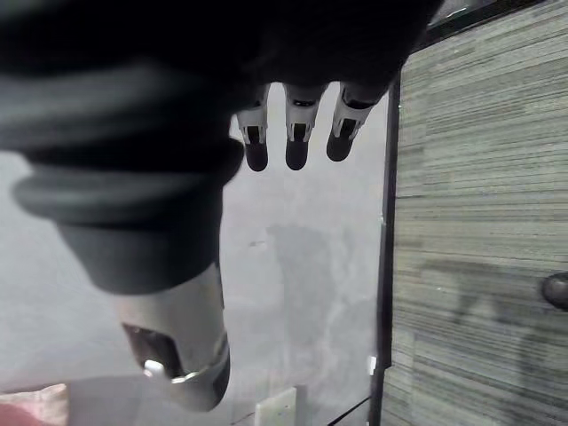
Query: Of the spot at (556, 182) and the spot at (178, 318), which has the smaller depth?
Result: The spot at (178, 318).
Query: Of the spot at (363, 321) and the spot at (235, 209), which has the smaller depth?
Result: The spot at (235, 209).
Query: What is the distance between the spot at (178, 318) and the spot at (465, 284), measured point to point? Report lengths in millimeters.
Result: About 710 millimetres.
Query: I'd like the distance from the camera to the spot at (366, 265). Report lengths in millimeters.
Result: About 635 millimetres.
